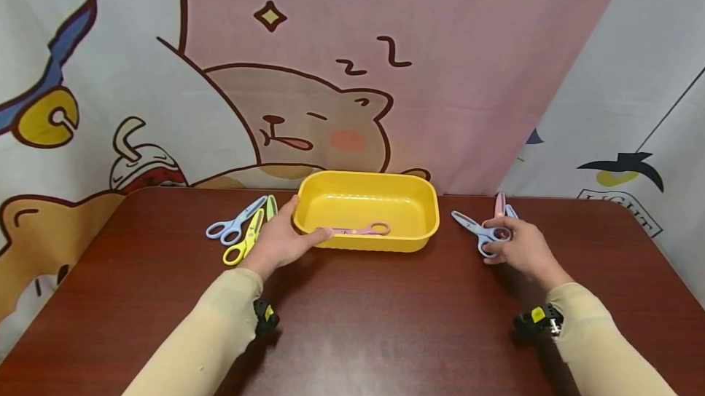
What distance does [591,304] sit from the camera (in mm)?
396

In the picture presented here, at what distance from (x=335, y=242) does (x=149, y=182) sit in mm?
446

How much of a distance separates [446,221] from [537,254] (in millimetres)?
208

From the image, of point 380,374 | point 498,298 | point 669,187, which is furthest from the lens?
point 669,187

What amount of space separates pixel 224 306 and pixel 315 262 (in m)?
0.207

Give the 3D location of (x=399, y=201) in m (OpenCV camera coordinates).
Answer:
(0.090, 0.007, 0.647)

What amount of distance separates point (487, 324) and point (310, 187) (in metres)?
0.384

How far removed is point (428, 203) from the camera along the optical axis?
64.3 cm

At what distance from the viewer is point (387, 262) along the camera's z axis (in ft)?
1.910

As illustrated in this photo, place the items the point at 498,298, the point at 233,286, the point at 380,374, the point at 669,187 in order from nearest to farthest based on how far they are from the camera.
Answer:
the point at 233,286 < the point at 380,374 < the point at 498,298 < the point at 669,187

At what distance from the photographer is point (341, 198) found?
2.122 ft

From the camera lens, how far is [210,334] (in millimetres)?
364

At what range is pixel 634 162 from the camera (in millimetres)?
618

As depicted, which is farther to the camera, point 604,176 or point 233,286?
point 604,176

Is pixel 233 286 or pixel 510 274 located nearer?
pixel 233 286

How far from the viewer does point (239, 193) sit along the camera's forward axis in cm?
71.9

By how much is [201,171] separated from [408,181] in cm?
40.6

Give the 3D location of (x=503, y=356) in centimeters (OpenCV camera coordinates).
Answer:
(21.1, 24.6, 47.3)

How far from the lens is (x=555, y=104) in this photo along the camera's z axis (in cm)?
51.9

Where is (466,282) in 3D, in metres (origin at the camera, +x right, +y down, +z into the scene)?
(0.188, 0.154, 0.557)

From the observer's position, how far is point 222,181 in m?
0.712

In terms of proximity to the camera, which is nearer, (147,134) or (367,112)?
(367,112)

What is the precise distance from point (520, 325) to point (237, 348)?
0.357 m
